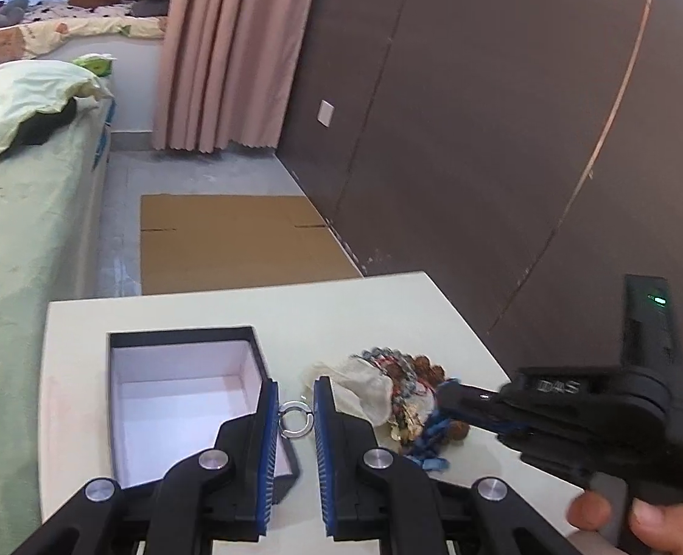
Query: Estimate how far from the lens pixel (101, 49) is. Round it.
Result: 114 centimetres
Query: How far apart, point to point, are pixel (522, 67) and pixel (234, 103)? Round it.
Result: 127 centimetres
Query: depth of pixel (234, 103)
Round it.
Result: 152 centimetres
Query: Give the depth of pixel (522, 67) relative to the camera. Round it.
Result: 66 centimetres
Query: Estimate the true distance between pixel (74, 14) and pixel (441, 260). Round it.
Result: 209 centimetres
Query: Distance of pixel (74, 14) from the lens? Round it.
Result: 119 centimetres
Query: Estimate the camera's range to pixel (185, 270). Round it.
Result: 102 centimetres
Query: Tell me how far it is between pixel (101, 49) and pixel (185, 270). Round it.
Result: 112 centimetres
